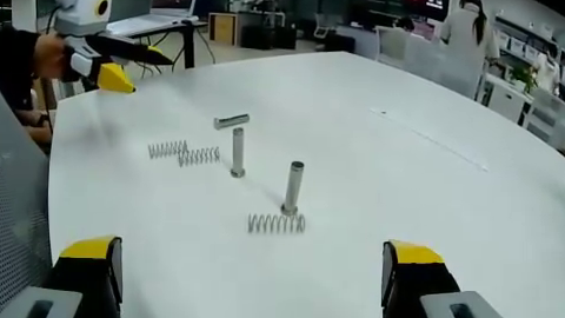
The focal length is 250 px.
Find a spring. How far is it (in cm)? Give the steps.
Pixel: (259, 224)
Endpoints: (248, 223), (305, 223)
Size in the image = 305 - 248 = 57 px
Actual size ~ 5.5 cm
Distance = focal length * actual size / size in the image = 250 * 5.5 / 57 = 24.1 cm
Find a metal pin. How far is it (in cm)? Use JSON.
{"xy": [297, 169], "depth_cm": 21.0}
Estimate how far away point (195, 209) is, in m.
0.239
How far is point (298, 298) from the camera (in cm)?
15.8
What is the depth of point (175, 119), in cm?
40.8
